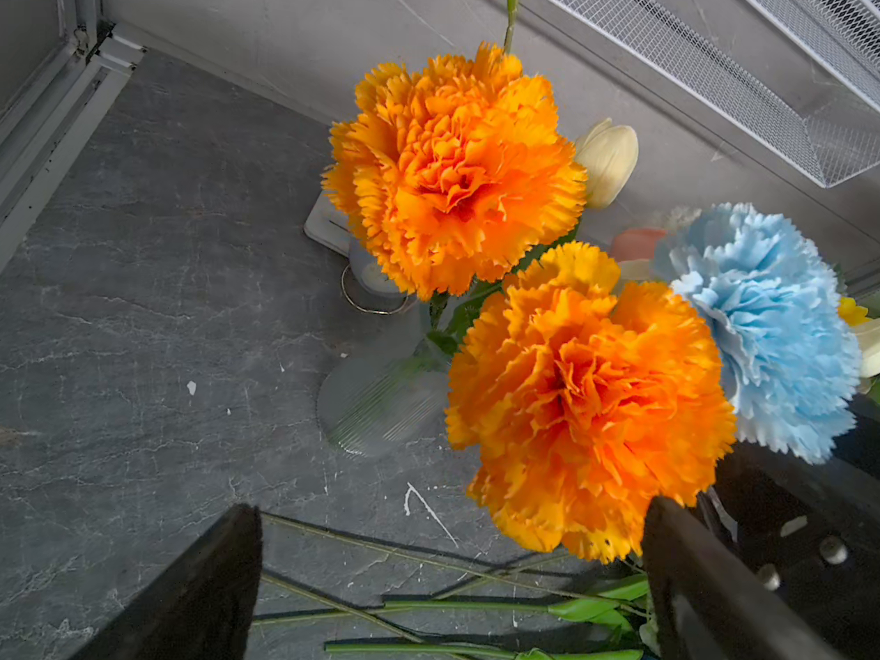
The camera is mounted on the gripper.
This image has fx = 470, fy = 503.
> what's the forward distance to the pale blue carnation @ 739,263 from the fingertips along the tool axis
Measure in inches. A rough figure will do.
2 in along the approach axis.
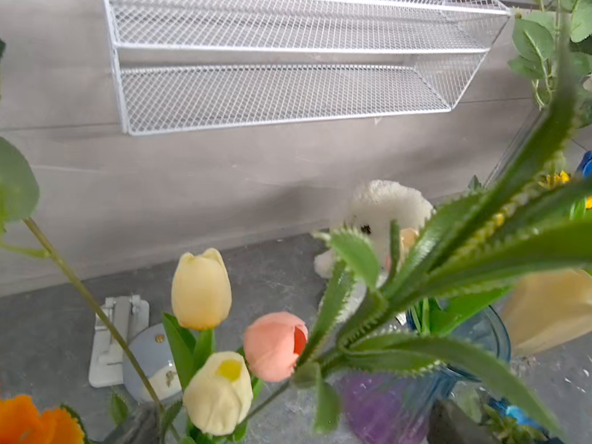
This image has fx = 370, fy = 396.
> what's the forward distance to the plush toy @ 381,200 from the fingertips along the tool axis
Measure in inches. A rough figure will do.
15 in along the approach axis.
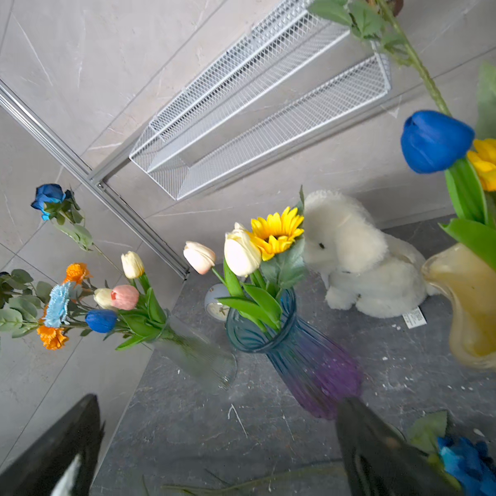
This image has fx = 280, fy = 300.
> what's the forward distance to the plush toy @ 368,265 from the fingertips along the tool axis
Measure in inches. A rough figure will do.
10 in along the approach axis.
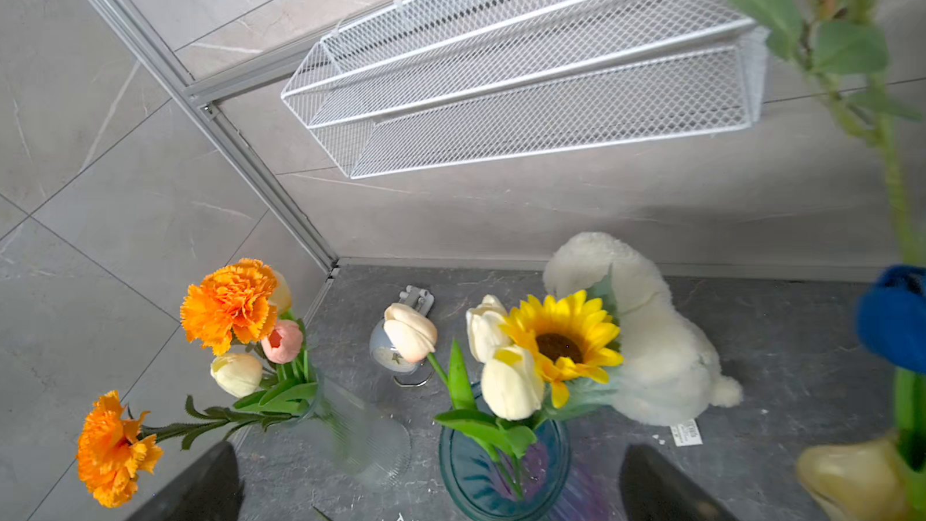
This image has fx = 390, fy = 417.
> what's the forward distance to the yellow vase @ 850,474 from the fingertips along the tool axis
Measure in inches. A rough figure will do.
3 in along the approach axis.
